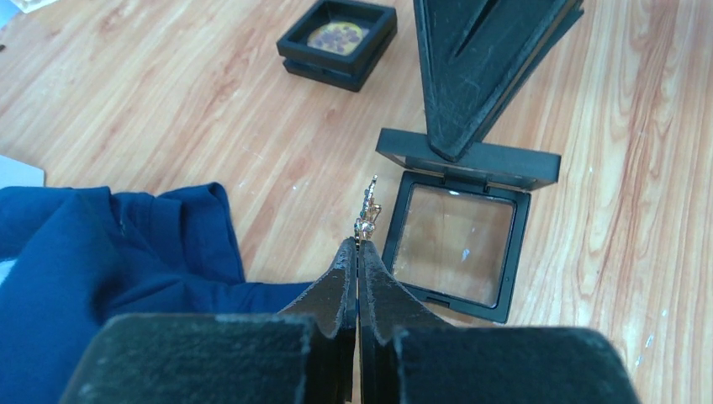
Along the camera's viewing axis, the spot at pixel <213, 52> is 0.33 meters out.
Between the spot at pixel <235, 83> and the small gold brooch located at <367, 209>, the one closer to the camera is the small gold brooch located at <367, 209>.
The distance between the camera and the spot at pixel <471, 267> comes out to 0.20 meters.
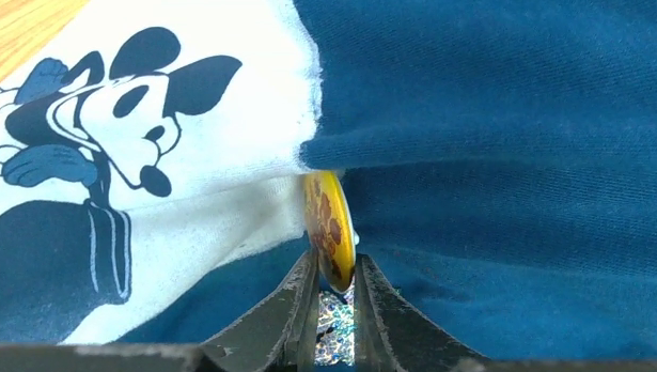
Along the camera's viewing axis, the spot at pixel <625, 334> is 0.16 meters out.
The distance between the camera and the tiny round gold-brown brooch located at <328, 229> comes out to 0.15 meters.
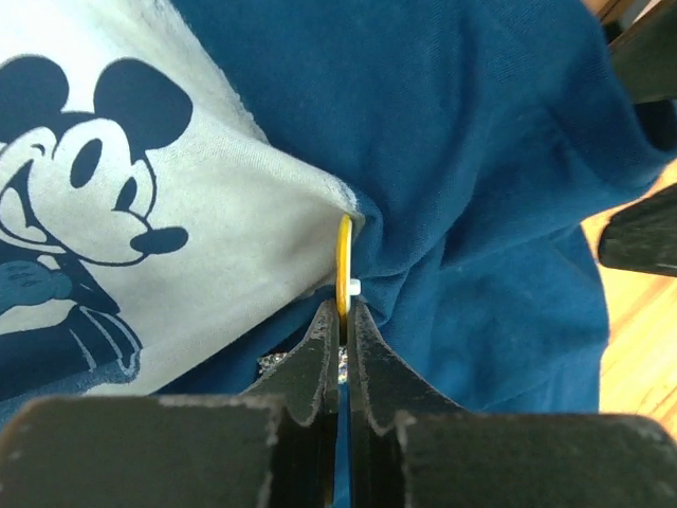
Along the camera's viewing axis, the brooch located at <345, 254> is 0.14 meters out.
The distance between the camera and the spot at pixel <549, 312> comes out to 0.19 meters.
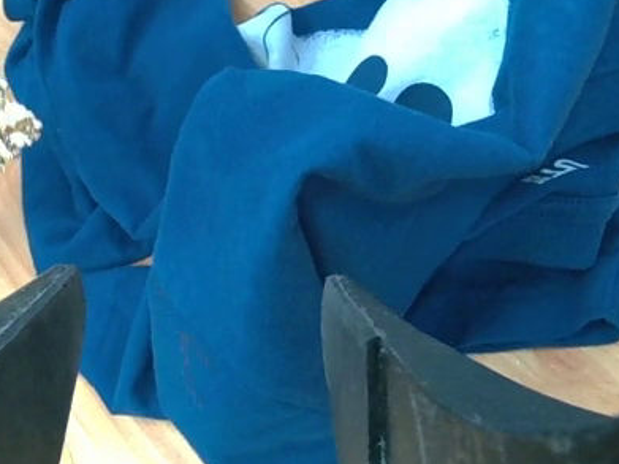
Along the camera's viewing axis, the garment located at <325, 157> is 0.18 meters out.
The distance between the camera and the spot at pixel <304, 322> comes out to 0.21 meters.
